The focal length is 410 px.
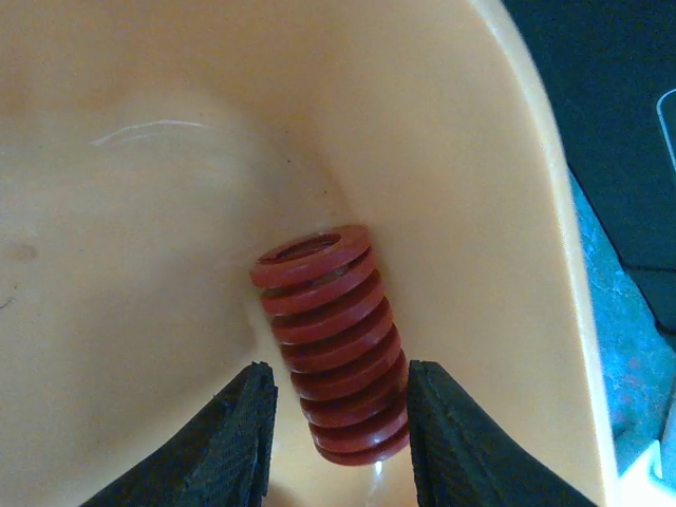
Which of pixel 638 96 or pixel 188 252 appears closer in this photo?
pixel 188 252

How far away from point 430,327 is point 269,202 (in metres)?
0.06

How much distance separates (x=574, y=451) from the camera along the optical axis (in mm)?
92

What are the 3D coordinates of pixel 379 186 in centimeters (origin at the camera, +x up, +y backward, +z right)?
(1.8, -10.4, 0.9)

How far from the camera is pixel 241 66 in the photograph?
8.8 centimetres

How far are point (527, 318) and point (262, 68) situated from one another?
0.263 ft

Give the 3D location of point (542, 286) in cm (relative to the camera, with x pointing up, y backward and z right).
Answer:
(-0.6, -8.6, 4.1)

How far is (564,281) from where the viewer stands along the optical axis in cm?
8.2

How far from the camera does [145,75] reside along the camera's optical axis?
81 mm

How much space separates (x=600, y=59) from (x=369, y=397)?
15.7 cm

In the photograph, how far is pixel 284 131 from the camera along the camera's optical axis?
0.11m

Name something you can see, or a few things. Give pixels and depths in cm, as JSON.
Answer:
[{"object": "orange tray", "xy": [158, 211], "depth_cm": 9.4}, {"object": "large red spring", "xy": [333, 338], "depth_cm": 9.5}]

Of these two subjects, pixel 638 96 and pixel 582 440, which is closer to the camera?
pixel 582 440

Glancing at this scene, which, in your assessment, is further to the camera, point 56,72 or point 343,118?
point 343,118

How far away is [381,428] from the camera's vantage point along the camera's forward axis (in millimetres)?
96

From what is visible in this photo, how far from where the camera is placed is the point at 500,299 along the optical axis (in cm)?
9.4

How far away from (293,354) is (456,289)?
4.3 centimetres

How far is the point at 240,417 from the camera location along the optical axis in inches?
2.69
